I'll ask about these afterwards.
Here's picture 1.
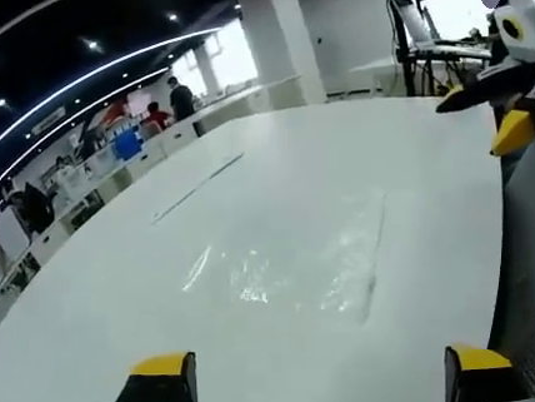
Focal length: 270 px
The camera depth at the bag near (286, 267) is 281 millimeters.
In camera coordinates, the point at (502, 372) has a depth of 49 millimeters.
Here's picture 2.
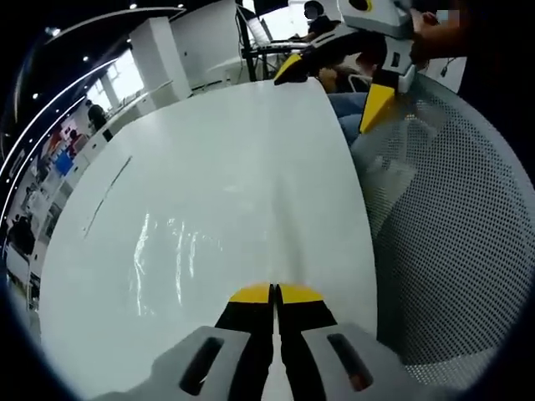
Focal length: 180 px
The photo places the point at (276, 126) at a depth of 342 millimeters.
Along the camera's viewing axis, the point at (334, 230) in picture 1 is 304 millimeters out.
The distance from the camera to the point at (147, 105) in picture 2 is 2057 millimeters.
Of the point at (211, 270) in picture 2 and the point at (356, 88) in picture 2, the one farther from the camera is the point at (356, 88) in picture 2.
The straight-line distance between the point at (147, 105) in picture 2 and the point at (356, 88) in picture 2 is 3019 millimeters.
